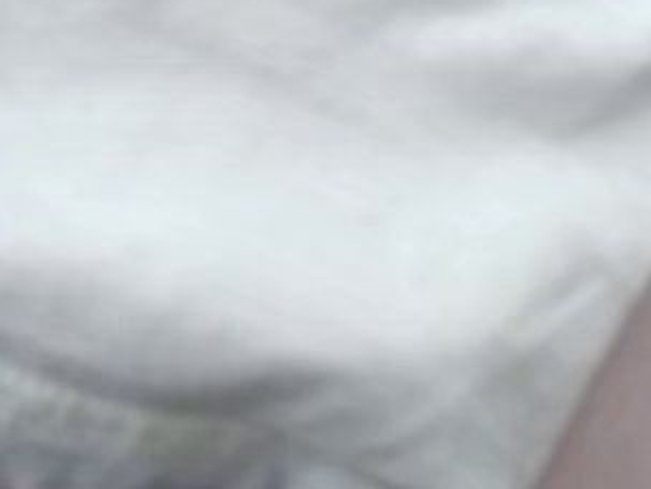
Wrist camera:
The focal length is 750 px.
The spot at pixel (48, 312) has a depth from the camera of 92 millimetres.
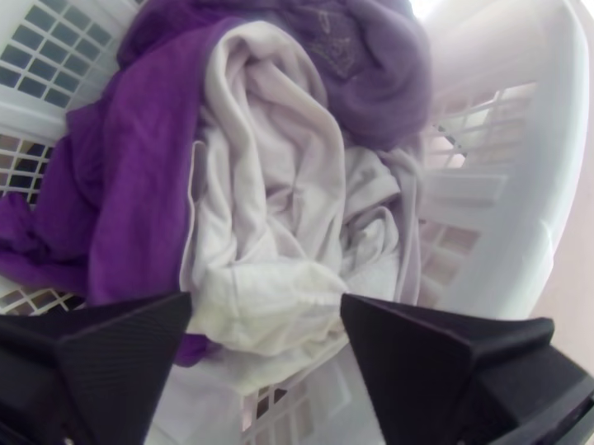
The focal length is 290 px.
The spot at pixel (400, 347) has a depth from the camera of 71 millimetres.
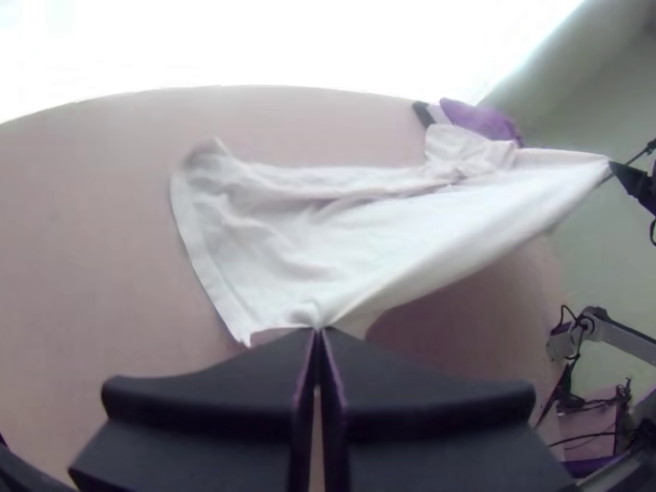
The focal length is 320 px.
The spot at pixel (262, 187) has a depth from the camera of 362 millimetres.
